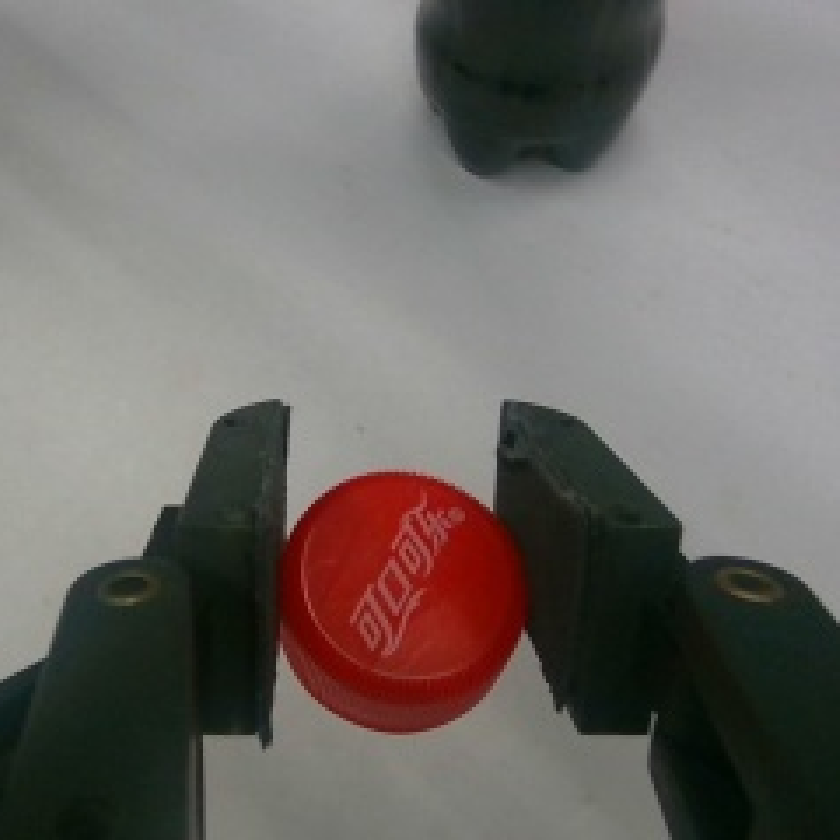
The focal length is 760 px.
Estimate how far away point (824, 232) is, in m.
0.191
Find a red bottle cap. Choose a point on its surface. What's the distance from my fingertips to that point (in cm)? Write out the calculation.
Where the fingertips would meet: pixel (384, 463), depth ≈ 11.2 cm
Red bottle cap: pixel (397, 596), depth ≈ 8.3 cm
Ahead = object depth − fingertip depth = 8.3 − 11.2 = -2.9 cm
Right of the fingertips ≈ -0.1 cm
Down from the fingertips ≈ 1.3 cm
Straight-line distance = √(ahead² + right² + down²) = √((-2.9)² + (-0.1)² + 1.3²) = 3.2 cm
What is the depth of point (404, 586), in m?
0.084
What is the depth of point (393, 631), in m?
0.081
